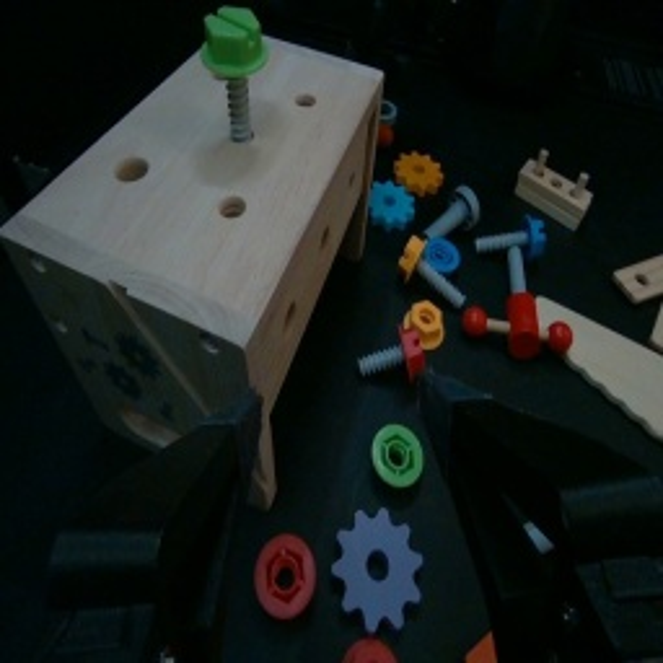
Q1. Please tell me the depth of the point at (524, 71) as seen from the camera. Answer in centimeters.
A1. It's roughly 35.4 cm from the lens.

